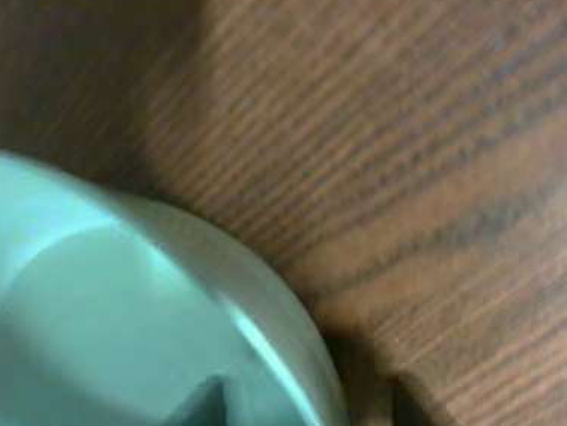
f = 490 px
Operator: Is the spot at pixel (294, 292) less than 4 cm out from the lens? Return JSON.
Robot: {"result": false}
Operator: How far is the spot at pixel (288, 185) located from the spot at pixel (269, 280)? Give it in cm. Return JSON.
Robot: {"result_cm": 2.0}
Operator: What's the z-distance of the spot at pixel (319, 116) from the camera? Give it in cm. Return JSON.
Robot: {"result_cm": 9.7}
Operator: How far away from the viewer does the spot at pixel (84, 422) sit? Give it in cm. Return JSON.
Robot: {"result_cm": 11.9}
